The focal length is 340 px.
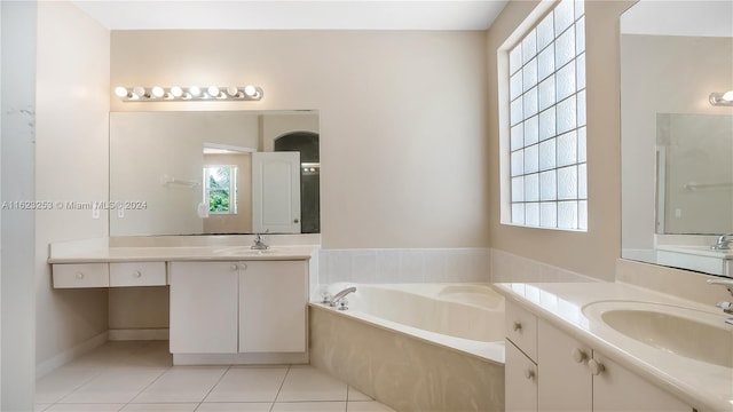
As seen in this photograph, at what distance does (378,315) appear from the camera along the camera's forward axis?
263 centimetres

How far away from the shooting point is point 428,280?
2816 millimetres

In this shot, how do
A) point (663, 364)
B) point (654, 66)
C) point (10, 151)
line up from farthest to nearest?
point (654, 66)
point (663, 364)
point (10, 151)

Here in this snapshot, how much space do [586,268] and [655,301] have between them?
53 cm

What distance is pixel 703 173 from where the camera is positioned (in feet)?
3.70

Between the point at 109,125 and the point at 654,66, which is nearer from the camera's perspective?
the point at 654,66

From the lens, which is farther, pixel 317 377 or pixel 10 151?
pixel 317 377

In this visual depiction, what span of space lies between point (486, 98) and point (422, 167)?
2.55ft

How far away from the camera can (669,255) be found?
1230mm

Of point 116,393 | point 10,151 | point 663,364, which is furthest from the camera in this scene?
point 116,393

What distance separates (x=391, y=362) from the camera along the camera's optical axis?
1.85 m

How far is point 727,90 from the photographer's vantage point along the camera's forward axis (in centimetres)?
104

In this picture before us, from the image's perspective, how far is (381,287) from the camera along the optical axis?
8.82ft

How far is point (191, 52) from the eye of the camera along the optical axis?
9.25 feet

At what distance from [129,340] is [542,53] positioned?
3777 millimetres

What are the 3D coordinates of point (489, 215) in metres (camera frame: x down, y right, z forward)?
(0.08, 1.01, 2.84)

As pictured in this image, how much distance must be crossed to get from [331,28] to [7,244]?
9.16 ft

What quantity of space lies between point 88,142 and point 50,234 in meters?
0.75

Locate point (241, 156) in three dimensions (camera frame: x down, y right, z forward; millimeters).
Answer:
(-411, -1035, 2842)

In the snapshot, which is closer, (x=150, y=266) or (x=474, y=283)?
(x=150, y=266)

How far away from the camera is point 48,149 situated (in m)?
2.25

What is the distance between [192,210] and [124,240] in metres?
0.61

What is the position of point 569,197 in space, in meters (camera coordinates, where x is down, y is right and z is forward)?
(-0.05, 1.16, 1.97)
